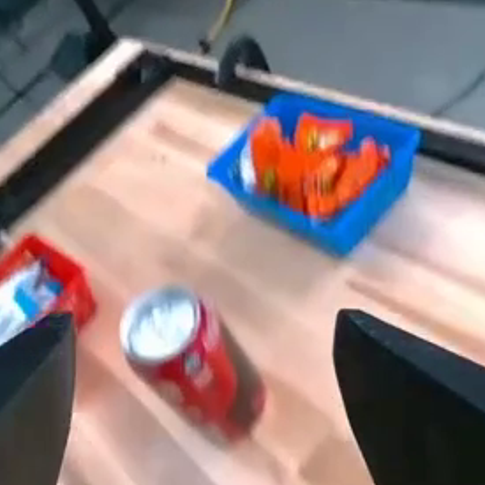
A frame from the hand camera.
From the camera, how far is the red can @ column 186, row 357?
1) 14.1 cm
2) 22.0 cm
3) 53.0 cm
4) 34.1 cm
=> 4) 34.1 cm
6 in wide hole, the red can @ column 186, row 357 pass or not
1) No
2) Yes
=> 2) Yes
